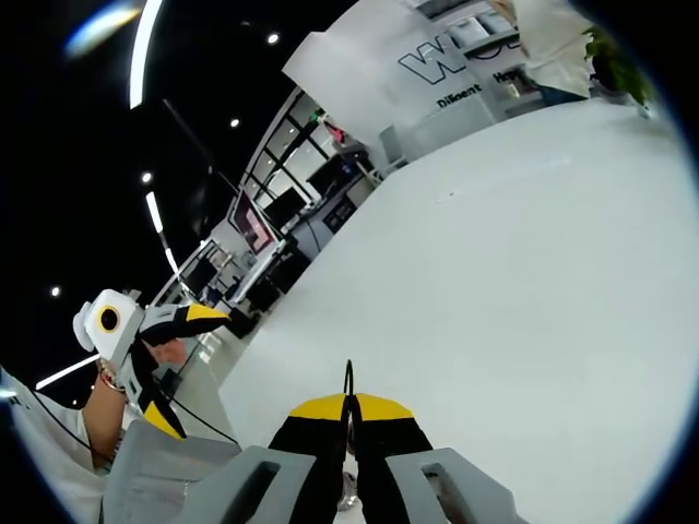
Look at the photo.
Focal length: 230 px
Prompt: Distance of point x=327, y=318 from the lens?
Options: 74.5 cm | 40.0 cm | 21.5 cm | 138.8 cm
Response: 40.0 cm

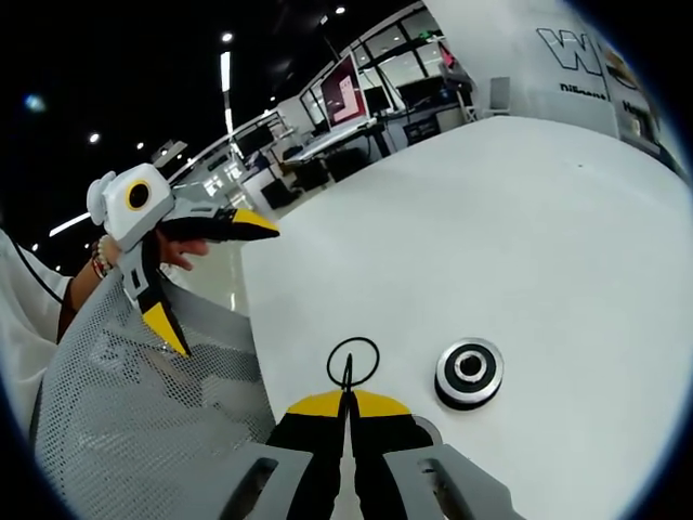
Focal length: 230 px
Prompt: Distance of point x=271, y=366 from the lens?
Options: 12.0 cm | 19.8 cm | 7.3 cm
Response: 19.8 cm

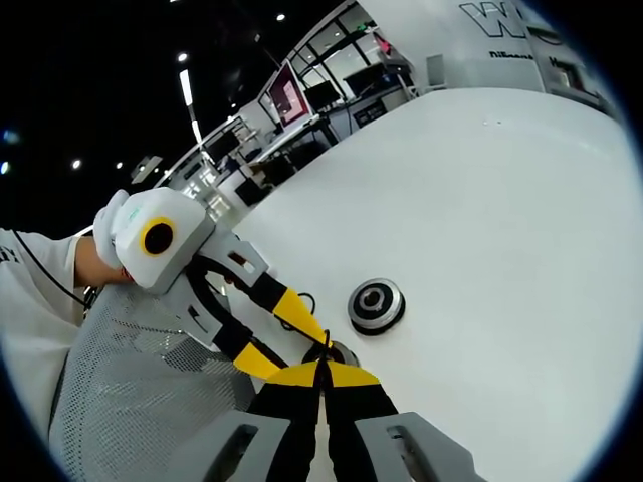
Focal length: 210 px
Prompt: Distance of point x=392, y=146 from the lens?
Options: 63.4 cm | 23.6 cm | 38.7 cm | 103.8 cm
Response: 38.7 cm

